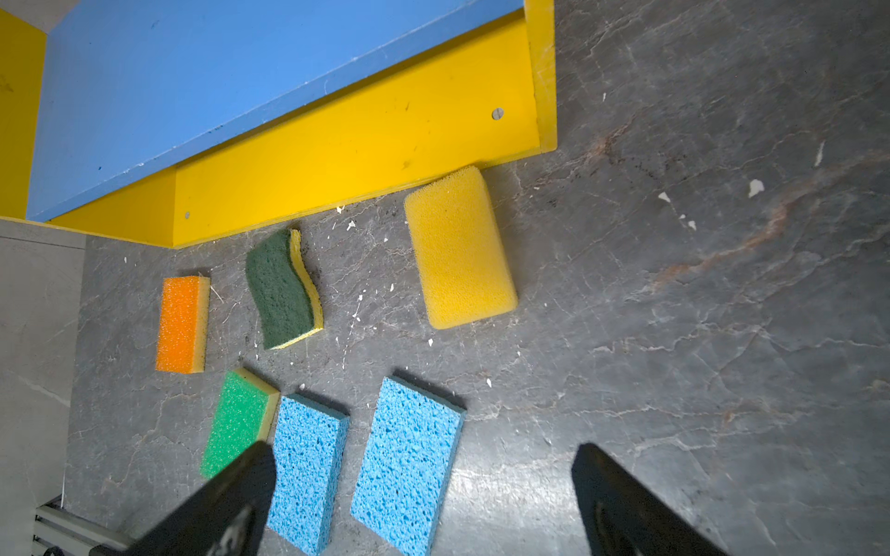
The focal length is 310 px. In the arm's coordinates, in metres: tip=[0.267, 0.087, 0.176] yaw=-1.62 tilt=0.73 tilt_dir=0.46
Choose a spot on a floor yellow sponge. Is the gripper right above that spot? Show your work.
Floor yellow sponge: at (460, 250)
Going straight down, the gripper lands at: (515, 379)
Gap right in the picture ≈ -0.035 m
Gap up in the picture ≈ 0.094 m
Picture right, in the arm's axes = (cos(yaw), sin(yaw)) = (cos(-1.62), sin(-1.62)) = (-0.049, -0.999)
Picture up, in the arm's axes = (-sin(yaw), cos(yaw)) = (0.999, -0.049)
Move = gap right * picture right + gap up * picture up = -0.035 * (-0.049, -0.999) + 0.094 * (0.999, -0.049) = (0.096, 0.030) m
New position = tip + move = (0.267, 0.087) + (0.096, 0.030) = (0.363, 0.117) m
Length of the move = sqrt(0.096^2 + 0.030^2) = 0.101 m
Lined up (within 0.02 m)? 0.101 >= 0.02, so no
